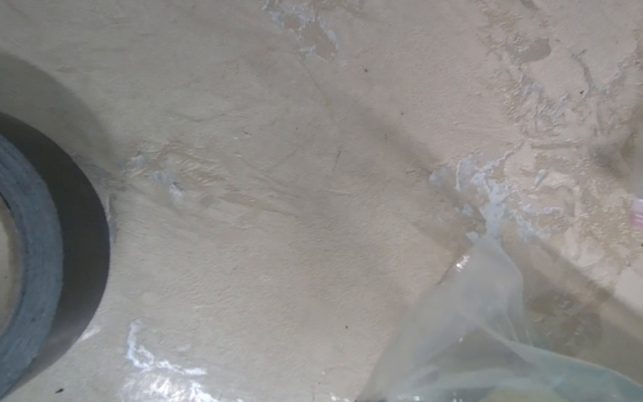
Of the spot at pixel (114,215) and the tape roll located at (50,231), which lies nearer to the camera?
The tape roll located at (50,231).

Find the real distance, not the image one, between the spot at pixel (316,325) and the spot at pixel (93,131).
4.5 inches.

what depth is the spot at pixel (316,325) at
6.4 inches.

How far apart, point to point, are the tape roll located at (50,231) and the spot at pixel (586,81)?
9.1 inches.

